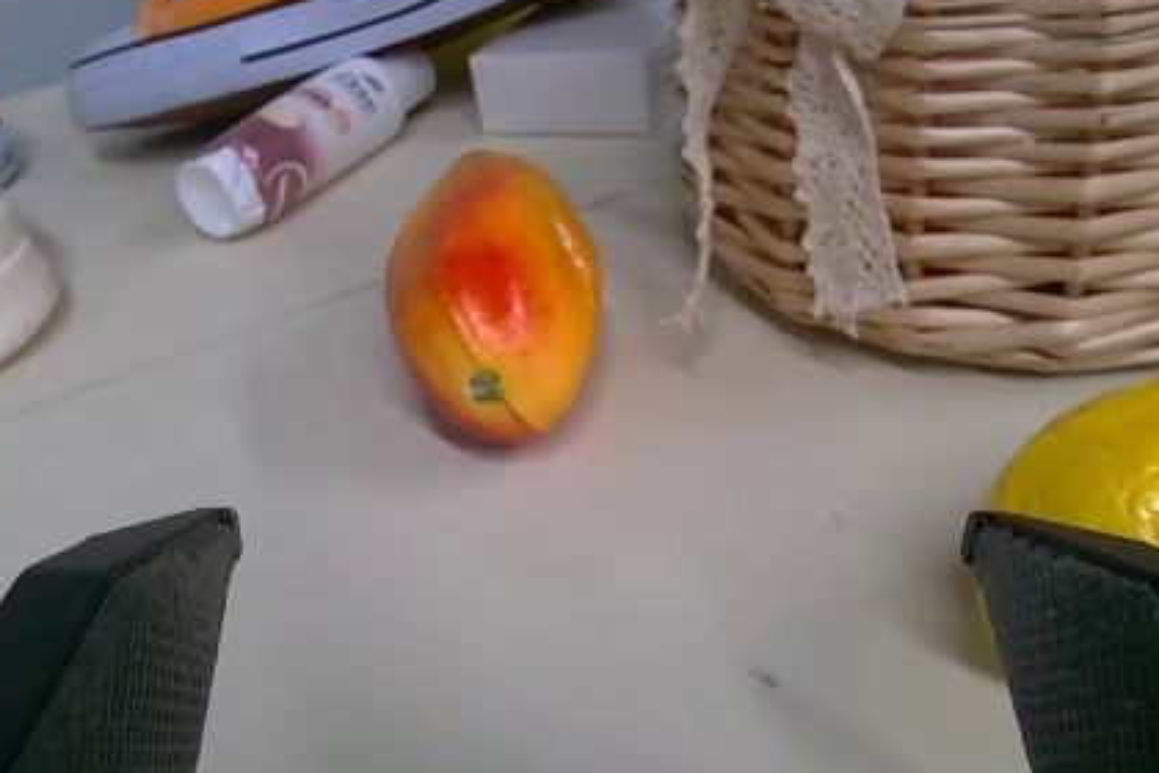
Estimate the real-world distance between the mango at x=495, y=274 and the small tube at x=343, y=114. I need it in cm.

The 3D distance between the mango at x=495, y=274 and the small tube at x=343, y=114 comes to 20.3 cm.

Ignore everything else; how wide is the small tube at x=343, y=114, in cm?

The small tube at x=343, y=114 measures 3.5 cm across.

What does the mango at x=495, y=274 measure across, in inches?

For the mango at x=495, y=274, the width is 2.0 in.

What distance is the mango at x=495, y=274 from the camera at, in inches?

The depth of the mango at x=495, y=274 is 9.7 in.

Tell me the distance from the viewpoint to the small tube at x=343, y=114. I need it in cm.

From the viewpoint of this photo, the small tube at x=343, y=114 is 41.7 cm away.

